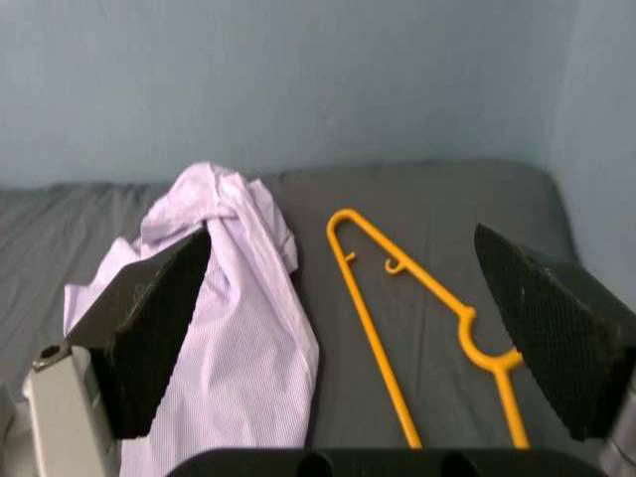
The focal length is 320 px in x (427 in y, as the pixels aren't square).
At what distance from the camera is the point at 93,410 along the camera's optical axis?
0.210ft

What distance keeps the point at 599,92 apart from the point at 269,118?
1.546ft

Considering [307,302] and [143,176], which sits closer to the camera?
[307,302]

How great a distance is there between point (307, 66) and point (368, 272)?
281mm

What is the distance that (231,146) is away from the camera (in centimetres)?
67.1

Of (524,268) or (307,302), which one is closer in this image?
(524,268)

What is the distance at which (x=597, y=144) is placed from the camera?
333 mm

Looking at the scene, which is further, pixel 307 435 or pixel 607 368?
pixel 307 435

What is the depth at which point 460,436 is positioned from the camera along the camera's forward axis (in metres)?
0.293

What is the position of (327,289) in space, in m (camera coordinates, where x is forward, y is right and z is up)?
(0.423, 0.018, -0.049)

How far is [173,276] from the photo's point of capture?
3.77 inches

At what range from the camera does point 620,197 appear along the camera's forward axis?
29.4cm

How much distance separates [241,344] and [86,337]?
287 mm

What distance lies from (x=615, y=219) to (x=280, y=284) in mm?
334

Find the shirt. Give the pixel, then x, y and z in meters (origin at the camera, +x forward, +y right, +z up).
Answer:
(219,307), at (0.379, -0.110, -0.060)

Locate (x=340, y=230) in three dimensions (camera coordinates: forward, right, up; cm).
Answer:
(47.5, 3.9, 1.0)

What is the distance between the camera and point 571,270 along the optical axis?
0.086 meters

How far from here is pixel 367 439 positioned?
0.308 m
